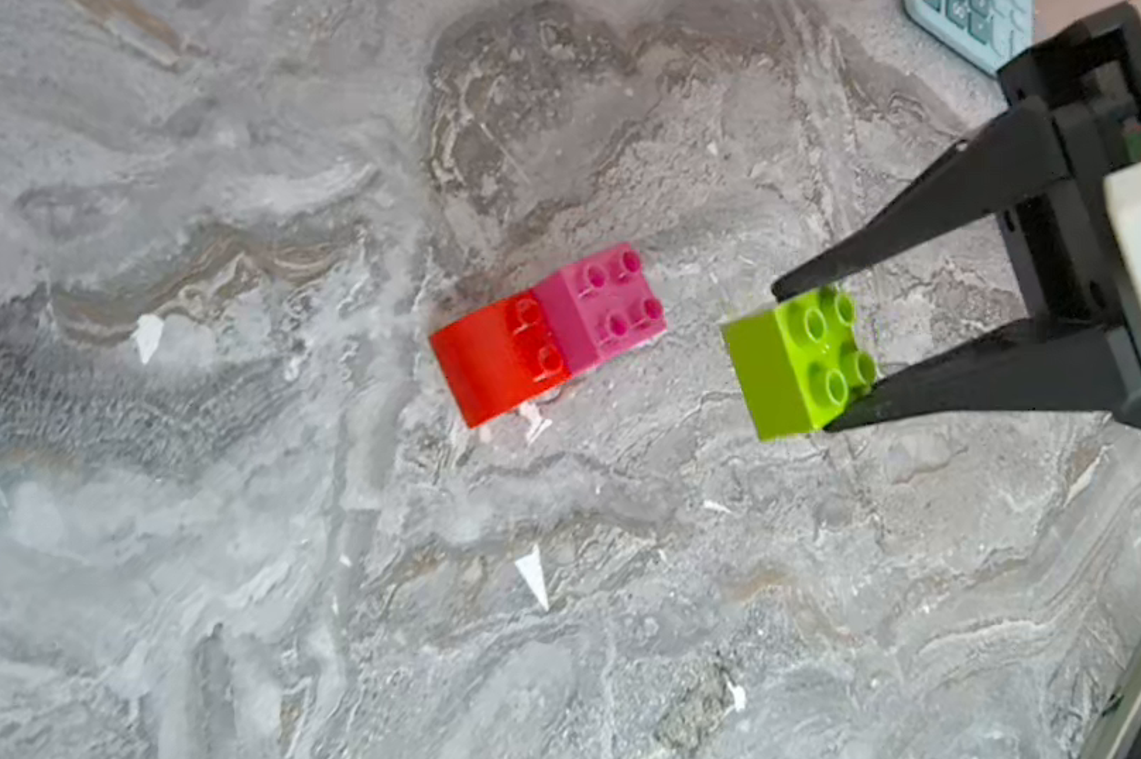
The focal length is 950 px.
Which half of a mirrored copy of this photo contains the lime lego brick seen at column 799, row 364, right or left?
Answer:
left
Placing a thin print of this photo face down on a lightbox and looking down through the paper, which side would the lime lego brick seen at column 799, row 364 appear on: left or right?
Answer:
left
